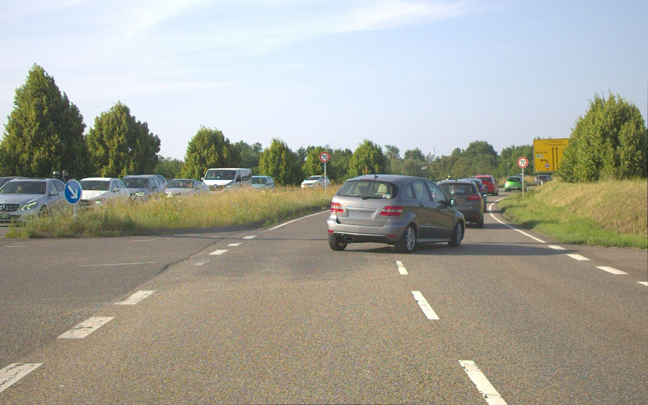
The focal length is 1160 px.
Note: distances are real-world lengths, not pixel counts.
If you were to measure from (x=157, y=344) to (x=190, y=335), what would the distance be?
0.62 metres

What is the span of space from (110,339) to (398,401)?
389 centimetres

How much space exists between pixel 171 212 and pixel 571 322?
800 inches

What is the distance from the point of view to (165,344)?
1053 cm

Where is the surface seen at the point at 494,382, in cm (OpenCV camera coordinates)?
(130, 138, 871)

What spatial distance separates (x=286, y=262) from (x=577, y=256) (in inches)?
250

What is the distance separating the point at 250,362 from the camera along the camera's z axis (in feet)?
31.3

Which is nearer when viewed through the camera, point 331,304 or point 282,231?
point 331,304

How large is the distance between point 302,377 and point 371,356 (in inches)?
47.0

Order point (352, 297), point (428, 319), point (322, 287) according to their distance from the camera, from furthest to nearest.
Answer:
1. point (322, 287)
2. point (352, 297)
3. point (428, 319)

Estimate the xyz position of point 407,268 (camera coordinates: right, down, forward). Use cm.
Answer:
(144, 117, 1943)

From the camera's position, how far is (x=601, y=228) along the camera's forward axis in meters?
32.8

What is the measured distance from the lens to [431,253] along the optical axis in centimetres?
2310

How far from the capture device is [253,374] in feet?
29.5

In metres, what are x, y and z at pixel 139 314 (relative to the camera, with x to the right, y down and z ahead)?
(-2.01, 1.27, 12.74)

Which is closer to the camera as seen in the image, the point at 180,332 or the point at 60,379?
the point at 60,379

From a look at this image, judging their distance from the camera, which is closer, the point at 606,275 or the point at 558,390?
the point at 558,390

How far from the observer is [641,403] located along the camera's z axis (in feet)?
26.2

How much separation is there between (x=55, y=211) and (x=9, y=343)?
730 inches

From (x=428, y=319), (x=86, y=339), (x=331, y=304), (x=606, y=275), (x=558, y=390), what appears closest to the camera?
(x=558, y=390)

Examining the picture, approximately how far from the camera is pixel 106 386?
8.42 meters

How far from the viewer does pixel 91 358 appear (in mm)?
9611

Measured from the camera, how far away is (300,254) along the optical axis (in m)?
22.6
